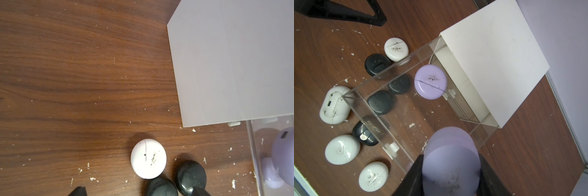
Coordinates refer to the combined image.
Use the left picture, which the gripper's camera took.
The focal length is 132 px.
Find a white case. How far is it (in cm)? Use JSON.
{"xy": [148, 158], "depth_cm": 17.2}
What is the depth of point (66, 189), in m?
0.162
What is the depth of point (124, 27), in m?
0.209
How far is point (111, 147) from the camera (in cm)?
18.2
